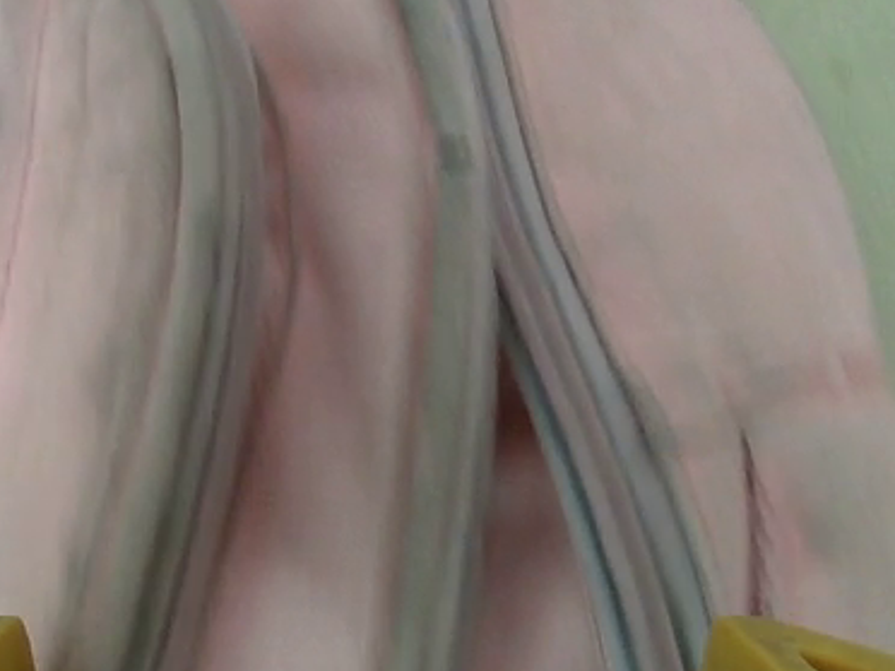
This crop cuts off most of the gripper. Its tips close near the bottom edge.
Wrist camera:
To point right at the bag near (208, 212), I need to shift two centimetres left and four centimetres up.
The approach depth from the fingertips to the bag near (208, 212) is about three centimetres.
